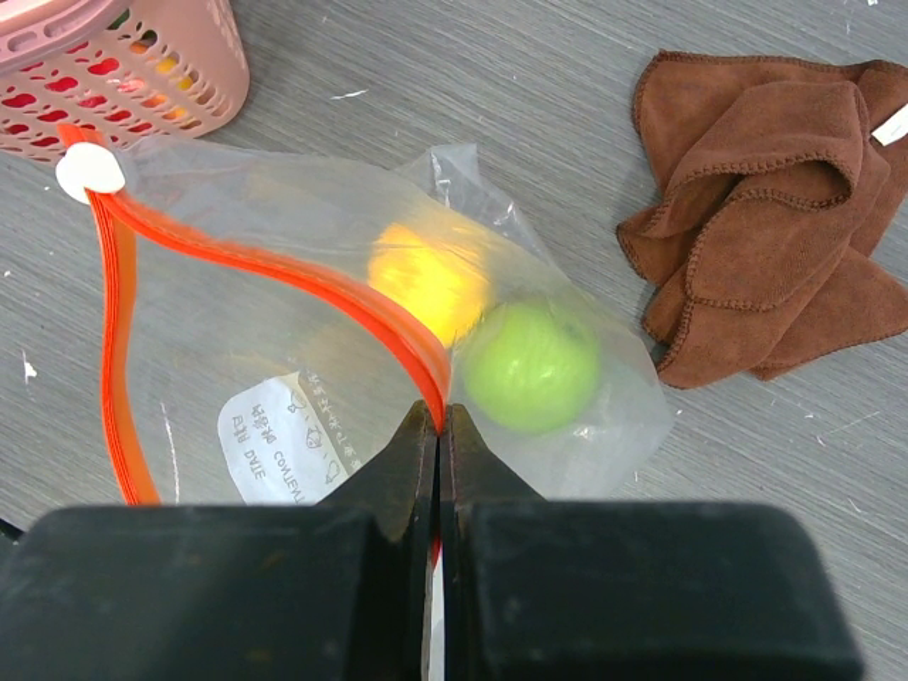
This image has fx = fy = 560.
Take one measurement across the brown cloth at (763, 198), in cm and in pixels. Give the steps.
True size ≈ 21.3 cm
Edges: (763, 57), (763, 379)
Size in the image = 379 - 57 = 322 px
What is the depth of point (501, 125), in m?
0.376
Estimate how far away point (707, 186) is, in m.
0.322
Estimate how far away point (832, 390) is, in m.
0.368
